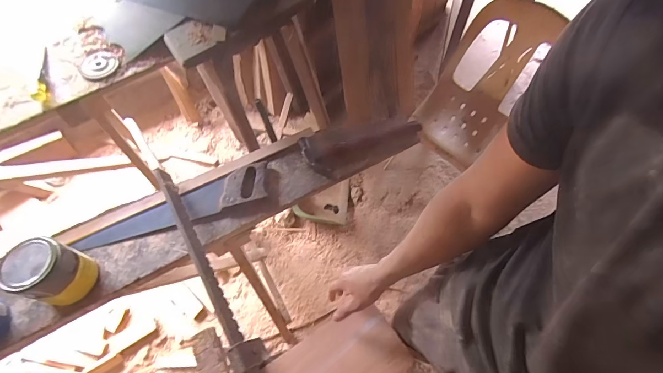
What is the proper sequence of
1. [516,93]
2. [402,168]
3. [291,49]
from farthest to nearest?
[516,93]
[402,168]
[291,49]

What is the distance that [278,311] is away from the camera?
1.181 metres

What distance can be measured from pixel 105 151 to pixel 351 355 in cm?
164.6

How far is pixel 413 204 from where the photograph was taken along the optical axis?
62.20 inches

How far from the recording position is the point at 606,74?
0.698 ft

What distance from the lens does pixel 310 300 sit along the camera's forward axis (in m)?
1.362

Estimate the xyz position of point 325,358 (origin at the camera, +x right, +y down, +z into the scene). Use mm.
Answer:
(-9, 323, 660)

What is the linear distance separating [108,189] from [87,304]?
3.763 ft

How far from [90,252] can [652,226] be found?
93.4 centimetres

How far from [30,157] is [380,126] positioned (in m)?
1.576

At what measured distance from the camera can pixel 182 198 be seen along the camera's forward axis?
2.747ft

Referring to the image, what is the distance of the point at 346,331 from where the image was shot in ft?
2.220

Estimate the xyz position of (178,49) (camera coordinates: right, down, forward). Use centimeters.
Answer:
(-37.5, -33.6, 83.9)

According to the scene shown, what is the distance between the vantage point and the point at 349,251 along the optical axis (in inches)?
56.96

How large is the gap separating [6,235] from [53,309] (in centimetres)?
104.7

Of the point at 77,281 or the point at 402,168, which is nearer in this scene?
the point at 77,281

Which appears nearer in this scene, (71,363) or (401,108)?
(71,363)

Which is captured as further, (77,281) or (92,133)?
(92,133)

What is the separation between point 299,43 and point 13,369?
4.744 ft

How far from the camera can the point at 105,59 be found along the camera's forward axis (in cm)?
86.1

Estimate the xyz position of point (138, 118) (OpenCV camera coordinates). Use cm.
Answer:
(-94.4, -33.3, 169.0)

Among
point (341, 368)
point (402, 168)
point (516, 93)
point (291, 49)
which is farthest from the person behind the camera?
point (516, 93)

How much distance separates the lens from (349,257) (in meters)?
1.441
